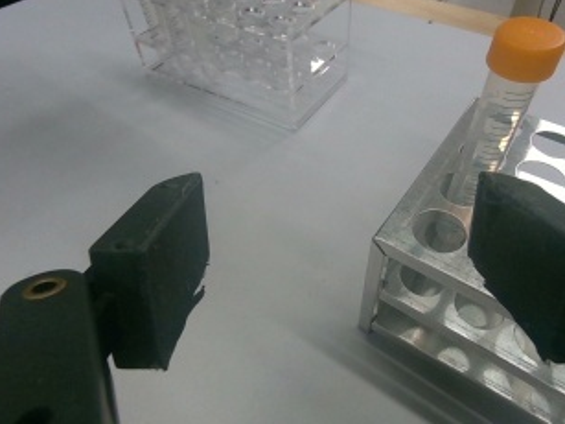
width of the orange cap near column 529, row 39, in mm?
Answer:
about 19 millimetres
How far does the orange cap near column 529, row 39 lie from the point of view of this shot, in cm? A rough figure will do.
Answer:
about 12 centimetres
